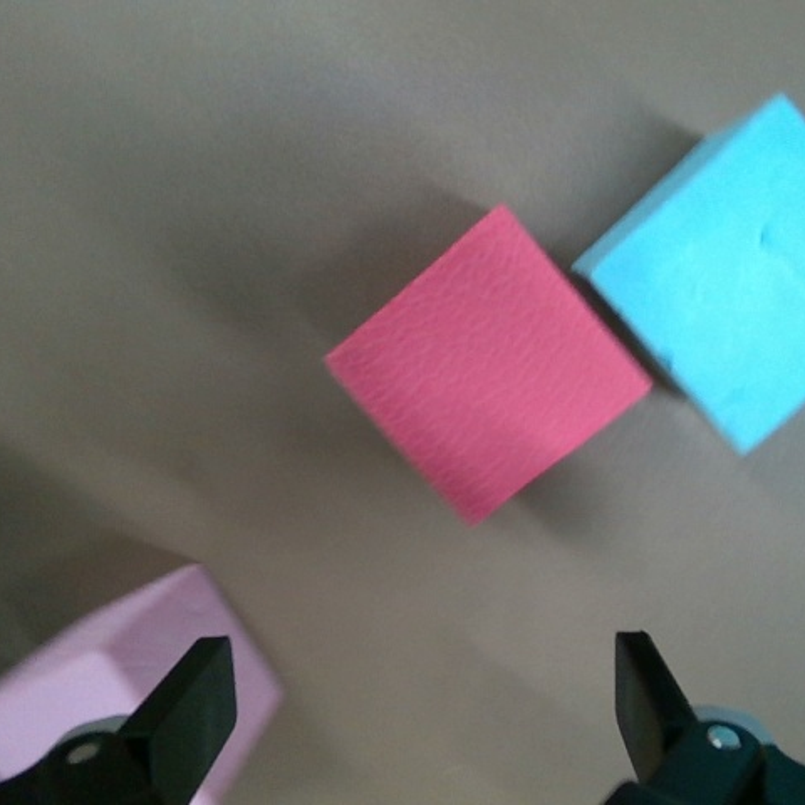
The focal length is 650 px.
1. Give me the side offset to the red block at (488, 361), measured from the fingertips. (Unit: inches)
right: 0.6 in
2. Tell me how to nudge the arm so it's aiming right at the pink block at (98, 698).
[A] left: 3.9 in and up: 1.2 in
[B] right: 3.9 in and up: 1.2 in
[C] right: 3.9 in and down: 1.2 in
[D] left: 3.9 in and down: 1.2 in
[D] left: 3.9 in and down: 1.2 in
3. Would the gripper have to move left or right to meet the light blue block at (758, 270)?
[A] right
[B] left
[A] right
